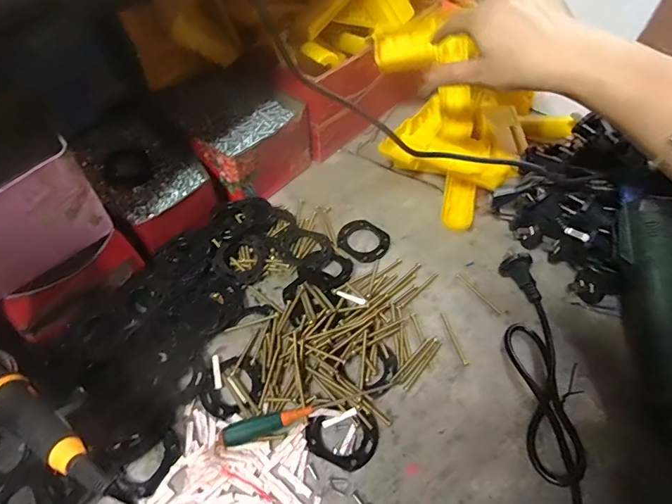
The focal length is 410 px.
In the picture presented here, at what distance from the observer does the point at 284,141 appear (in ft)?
1.545

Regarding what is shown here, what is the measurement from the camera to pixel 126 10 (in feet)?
1.457

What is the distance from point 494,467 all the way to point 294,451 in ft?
0.511

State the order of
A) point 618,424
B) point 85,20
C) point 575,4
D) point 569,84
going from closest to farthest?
point 569,84
point 618,424
point 85,20
point 575,4

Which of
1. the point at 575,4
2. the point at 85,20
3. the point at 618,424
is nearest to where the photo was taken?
the point at 618,424

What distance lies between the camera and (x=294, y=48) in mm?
495

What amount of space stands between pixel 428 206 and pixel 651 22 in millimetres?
318

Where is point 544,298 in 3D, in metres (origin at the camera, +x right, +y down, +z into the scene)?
(0.204, 0.045, 0.413)

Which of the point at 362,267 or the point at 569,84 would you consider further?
the point at 362,267

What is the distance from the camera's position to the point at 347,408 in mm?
342

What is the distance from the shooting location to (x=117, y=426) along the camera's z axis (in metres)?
0.327

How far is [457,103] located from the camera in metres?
0.469

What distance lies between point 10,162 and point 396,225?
41.5 cm

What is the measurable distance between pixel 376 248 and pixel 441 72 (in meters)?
0.185

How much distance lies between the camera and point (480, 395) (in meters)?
0.360

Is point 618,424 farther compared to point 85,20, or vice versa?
point 85,20

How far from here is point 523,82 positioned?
1.066 feet

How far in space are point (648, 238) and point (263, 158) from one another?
377 mm

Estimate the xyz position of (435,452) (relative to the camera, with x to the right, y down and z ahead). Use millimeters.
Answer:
(78, 160, 330)

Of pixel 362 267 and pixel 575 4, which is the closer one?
pixel 362 267

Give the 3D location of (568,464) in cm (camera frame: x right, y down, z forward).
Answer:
(17.6, 16.1, 32.0)

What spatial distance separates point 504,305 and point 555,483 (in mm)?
156

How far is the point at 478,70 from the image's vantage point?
34.4 centimetres
